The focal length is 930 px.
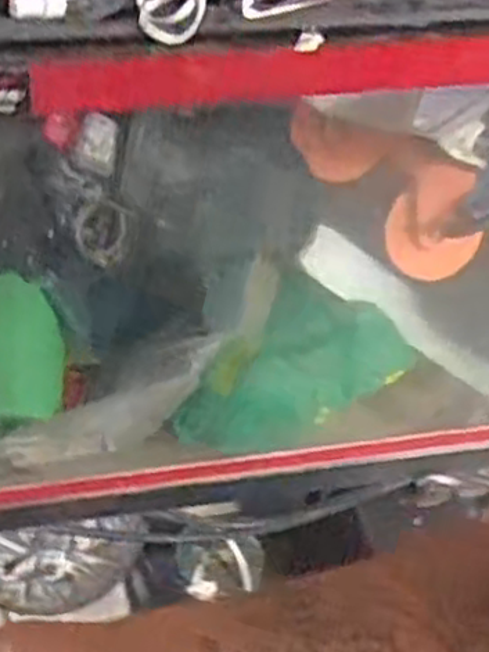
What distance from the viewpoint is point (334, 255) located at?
0.987 metres

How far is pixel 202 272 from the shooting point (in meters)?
0.933

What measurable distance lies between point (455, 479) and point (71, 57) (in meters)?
0.764

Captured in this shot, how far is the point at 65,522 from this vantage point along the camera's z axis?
110.9 cm

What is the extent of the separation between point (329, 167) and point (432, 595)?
0.630m

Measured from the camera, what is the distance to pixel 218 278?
94.7cm

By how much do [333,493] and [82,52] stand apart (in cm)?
67.3

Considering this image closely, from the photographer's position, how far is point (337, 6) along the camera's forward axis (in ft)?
2.592

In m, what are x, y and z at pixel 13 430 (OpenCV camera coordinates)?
(-0.250, 0.113, 0.982)

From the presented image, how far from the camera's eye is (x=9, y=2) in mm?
718

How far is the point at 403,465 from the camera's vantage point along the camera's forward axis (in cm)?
120.0

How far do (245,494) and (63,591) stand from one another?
18.47 inches

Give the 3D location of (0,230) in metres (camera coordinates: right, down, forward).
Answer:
(-0.223, -0.085, 0.851)

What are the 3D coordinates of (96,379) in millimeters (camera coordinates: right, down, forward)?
(-156, 57, 967)

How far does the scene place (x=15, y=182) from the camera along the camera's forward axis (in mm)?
817

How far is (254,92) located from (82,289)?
0.248 m

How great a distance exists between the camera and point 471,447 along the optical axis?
118.8cm

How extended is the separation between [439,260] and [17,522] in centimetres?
56.2
